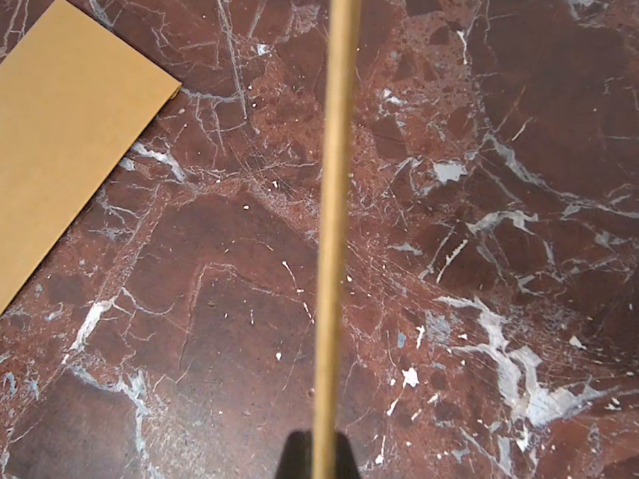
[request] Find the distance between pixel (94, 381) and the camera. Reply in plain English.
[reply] The estimated depth of pixel (94, 381) from the camera is 328 millimeters.
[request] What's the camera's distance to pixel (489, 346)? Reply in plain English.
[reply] The distance from the camera to pixel (489, 346) is 285 millimeters.
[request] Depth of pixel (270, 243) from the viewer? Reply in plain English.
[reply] Pixel (270, 243) appears at a camera distance of 324 millimeters.
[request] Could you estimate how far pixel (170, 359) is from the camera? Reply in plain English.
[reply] The image puts pixel (170, 359) at a depth of 321 millimeters.
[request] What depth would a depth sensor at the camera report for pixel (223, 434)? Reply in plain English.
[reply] The camera is separated from pixel (223, 434) by 303 millimeters.
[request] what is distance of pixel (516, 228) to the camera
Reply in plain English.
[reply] The distance from the camera to pixel (516, 228) is 296 millimeters.
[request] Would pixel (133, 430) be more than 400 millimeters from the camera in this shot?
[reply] no
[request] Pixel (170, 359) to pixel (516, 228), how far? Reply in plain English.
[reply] The real-world distance between pixel (170, 359) and pixel (516, 228) is approximately 238 millimeters.
